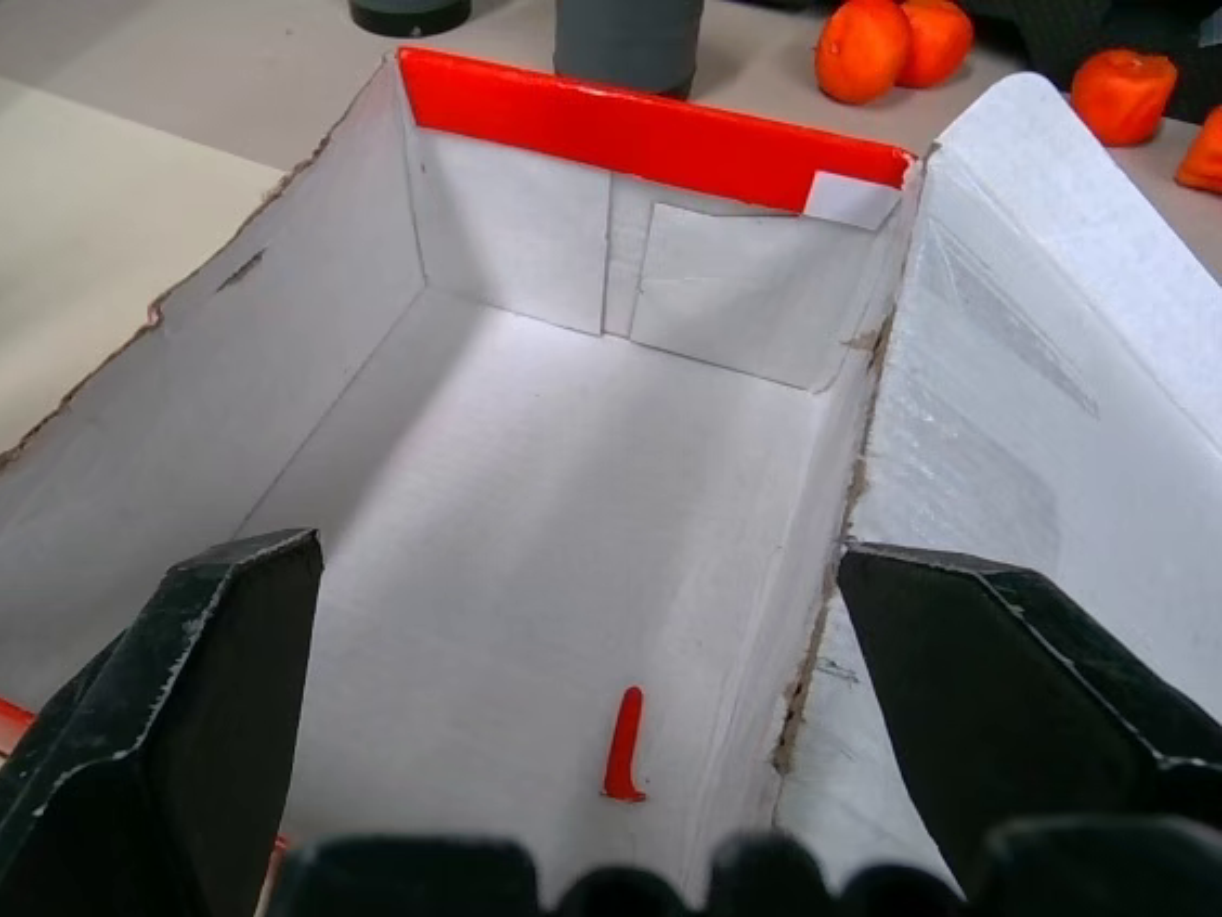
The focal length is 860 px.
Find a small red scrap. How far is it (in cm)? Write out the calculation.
Pixel: (625, 748)
Edges: (623, 694), (623, 801)
Apparent size = 801 - 694 = 107 px
Physical size ~ 2.6 cm
Depth = focal length * physical size / apparent size = 860 * 2.6 / 107 = 20.9 cm
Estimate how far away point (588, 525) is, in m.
0.245
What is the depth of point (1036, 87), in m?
0.220
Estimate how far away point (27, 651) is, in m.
0.189
